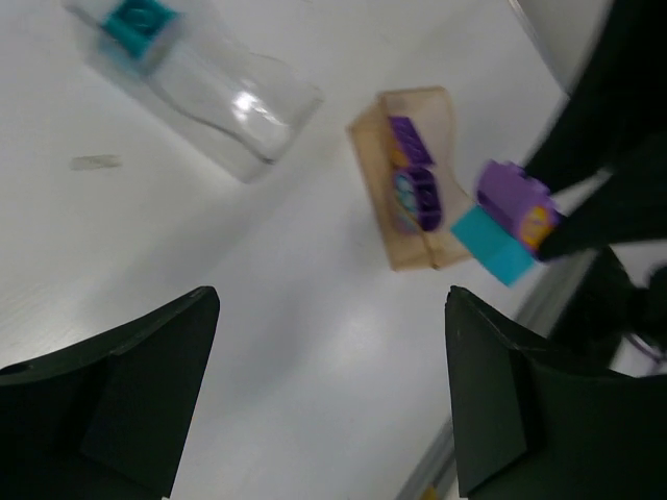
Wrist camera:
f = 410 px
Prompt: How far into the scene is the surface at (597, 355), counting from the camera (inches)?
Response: Around 20.4 inches.

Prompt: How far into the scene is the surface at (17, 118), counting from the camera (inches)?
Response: Around 11.1 inches.

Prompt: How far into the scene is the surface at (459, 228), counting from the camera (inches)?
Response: Around 8.0 inches.

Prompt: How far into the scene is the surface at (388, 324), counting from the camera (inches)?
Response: Around 15.6 inches.

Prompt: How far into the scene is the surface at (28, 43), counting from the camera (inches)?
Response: Around 11.5 inches.

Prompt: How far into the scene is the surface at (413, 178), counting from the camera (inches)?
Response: Around 15.1 inches.

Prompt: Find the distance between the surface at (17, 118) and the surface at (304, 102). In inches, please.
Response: Around 8.9 inches.

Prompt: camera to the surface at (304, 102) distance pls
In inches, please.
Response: Around 15.3 inches.

